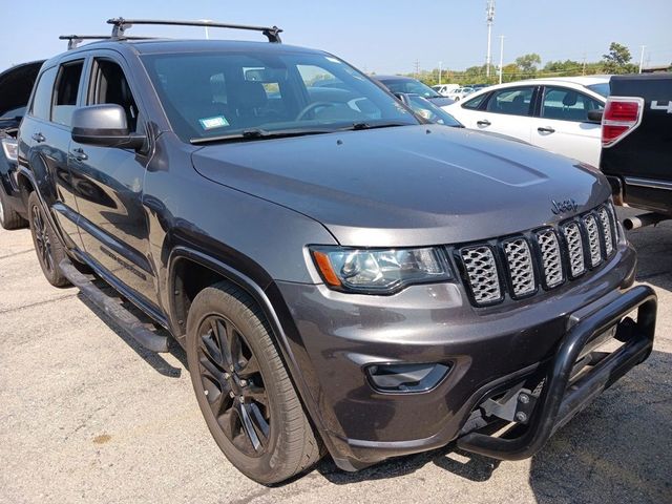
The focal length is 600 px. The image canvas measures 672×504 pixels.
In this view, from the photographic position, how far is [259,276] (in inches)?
83.2

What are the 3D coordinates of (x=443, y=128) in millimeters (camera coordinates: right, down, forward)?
(607, -696, 3387)

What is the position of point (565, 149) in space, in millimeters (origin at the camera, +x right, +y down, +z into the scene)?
(2675, -1194, 7000)

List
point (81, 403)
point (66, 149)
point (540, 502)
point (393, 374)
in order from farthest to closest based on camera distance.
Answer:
point (66, 149), point (81, 403), point (540, 502), point (393, 374)

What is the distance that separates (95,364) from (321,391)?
226cm

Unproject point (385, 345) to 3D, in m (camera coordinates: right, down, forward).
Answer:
(0.16, 0.30, 1.89)

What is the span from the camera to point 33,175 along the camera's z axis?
480 centimetres

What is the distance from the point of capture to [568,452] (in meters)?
2.65

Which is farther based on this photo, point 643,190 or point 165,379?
point 643,190

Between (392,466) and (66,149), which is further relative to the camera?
(66,149)

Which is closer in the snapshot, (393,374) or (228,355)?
(393,374)

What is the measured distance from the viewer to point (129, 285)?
11.3 ft

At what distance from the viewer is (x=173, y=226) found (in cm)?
258

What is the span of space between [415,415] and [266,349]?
581 millimetres

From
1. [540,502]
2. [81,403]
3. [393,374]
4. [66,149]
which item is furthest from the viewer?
[66,149]

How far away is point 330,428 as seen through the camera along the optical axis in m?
2.08

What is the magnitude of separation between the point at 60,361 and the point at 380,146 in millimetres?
2517

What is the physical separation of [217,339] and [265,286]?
1.91 ft

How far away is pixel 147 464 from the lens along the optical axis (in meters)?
2.73

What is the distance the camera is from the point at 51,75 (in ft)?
15.3

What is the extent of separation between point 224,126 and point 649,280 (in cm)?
362

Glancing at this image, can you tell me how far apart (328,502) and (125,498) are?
2.81 ft

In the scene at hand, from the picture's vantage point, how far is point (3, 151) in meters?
6.91
